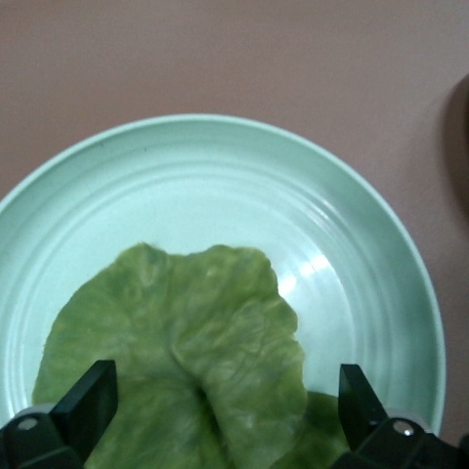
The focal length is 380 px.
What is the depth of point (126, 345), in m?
0.155
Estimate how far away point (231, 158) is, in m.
0.194
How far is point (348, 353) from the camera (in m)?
0.170
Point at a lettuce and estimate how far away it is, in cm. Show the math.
Pixel: (180, 371)
Opposite edges: (43, 355), (303, 355)
Size in the image = 303 - 43 = 260 px
Actual size ≈ 10.8 cm
Distance = focal length · actual size / size in the image = 380 · 10.8 / 260 = 15.8 cm
